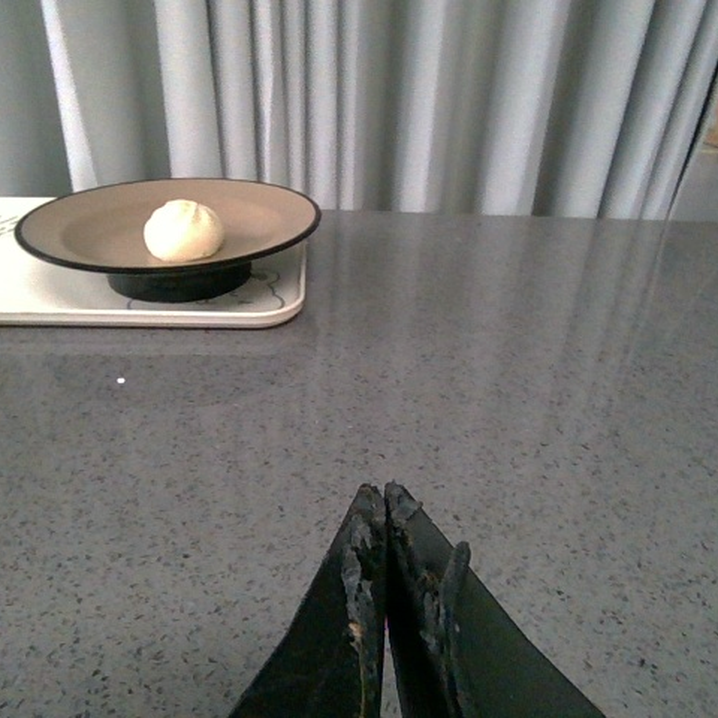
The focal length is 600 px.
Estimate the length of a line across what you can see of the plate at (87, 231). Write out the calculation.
Actual size: about 19.5 cm
Edges: (17, 240), (301, 240)
Apparent size = 301 - 17 = 284 px
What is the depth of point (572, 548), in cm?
24.7
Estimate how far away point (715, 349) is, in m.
0.40
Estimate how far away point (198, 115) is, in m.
0.61
